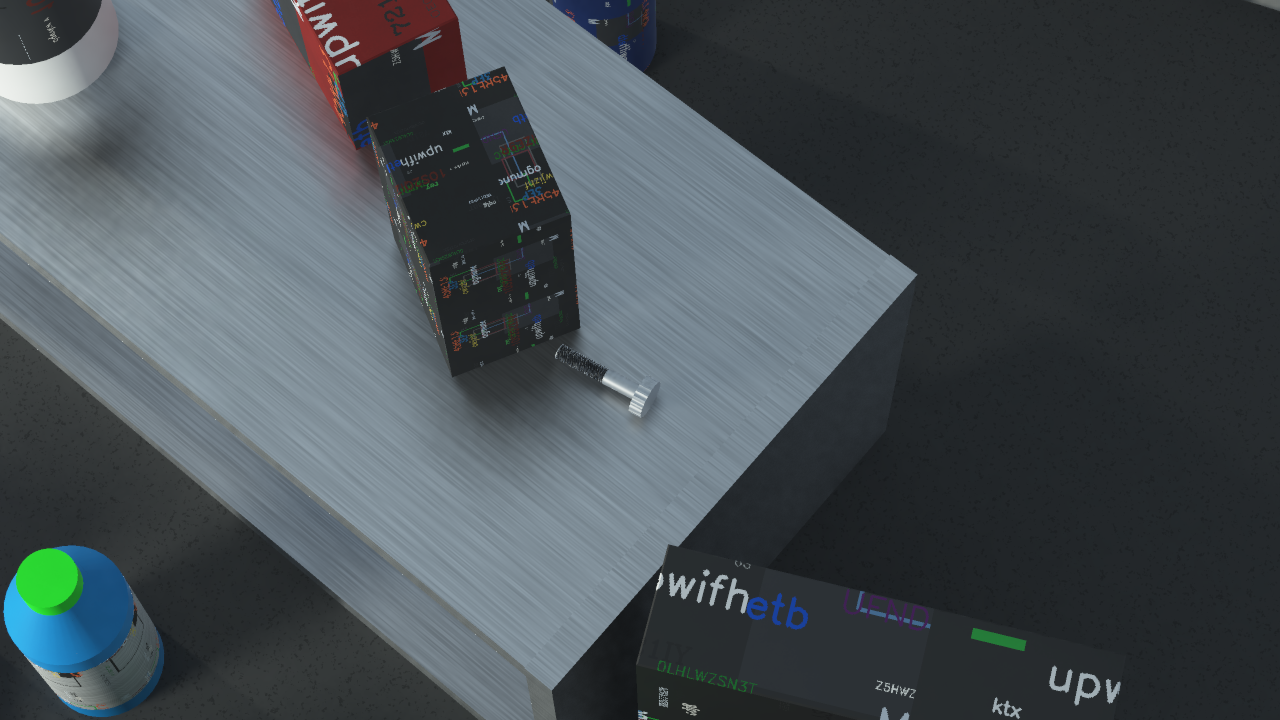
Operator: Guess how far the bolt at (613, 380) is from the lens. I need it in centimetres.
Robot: 125
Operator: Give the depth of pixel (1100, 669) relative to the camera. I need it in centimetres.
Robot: 113
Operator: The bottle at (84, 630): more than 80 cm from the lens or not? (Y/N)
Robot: Y.
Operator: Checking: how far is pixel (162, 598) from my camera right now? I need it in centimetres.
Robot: 144
